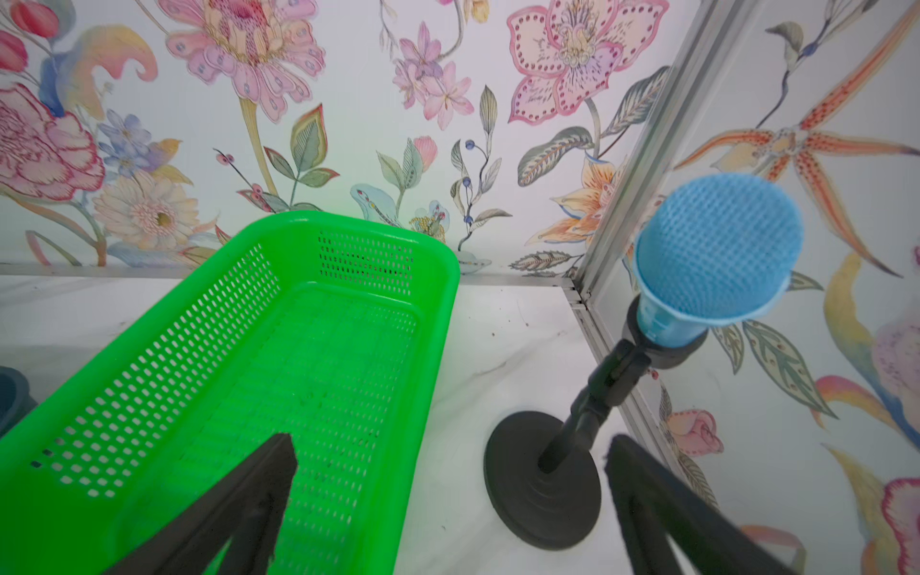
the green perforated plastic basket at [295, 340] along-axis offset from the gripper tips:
25.9cm
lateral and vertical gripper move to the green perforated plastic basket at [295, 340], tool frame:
Left by 19.4cm; down by 15.6cm
